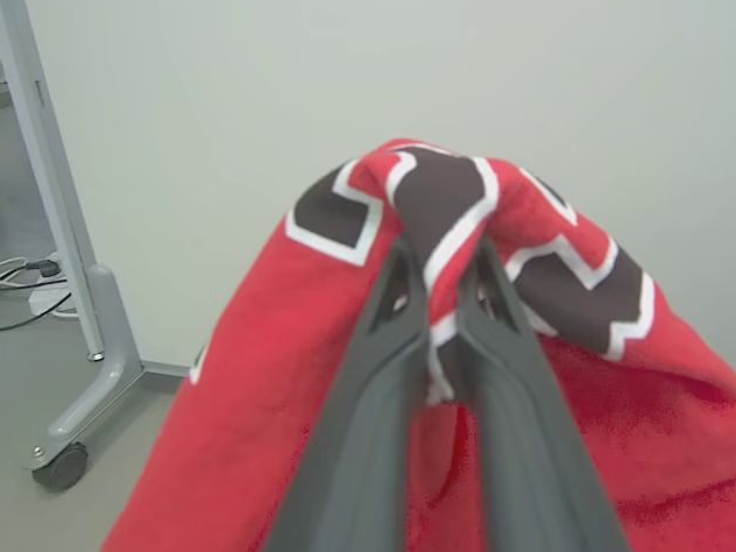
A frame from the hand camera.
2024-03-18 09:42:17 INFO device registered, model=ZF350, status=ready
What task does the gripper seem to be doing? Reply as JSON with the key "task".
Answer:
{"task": "gripping and holding up a piece of fabric"}
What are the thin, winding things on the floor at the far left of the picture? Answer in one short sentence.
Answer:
They are cables.
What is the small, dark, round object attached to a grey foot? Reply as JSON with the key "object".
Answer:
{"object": "caster wheel"}
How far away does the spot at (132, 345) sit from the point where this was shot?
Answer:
96.9 cm
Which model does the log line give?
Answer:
Model ZF350
